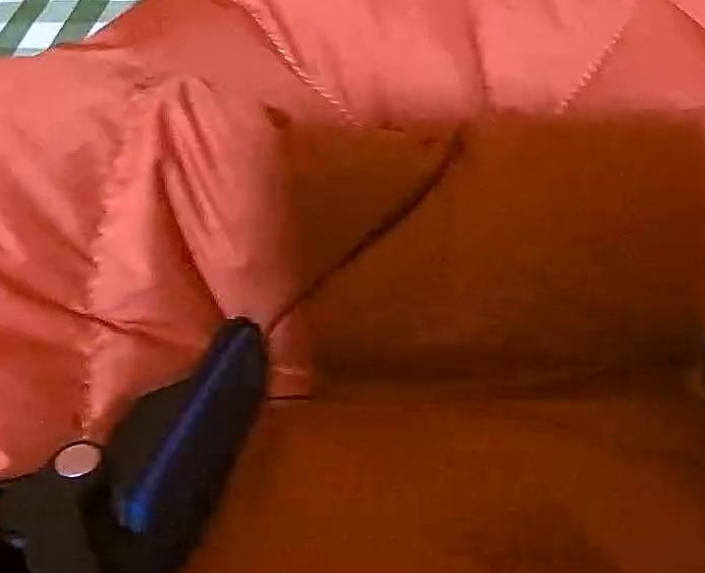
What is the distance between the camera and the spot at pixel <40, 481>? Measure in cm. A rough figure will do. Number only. 7
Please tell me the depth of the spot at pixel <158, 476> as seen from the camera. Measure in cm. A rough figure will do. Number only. 7
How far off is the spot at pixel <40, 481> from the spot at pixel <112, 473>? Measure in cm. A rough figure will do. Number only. 1
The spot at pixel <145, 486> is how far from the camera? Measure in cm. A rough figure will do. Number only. 7
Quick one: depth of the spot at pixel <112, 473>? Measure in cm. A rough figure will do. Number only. 7
